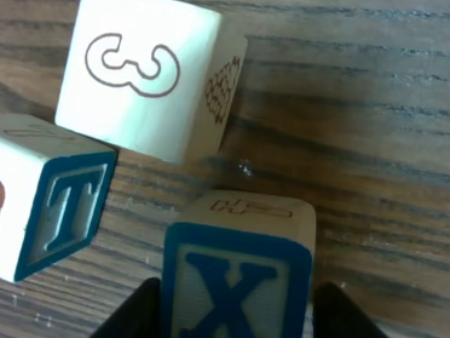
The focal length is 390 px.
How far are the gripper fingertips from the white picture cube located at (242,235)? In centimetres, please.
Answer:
2.8 cm
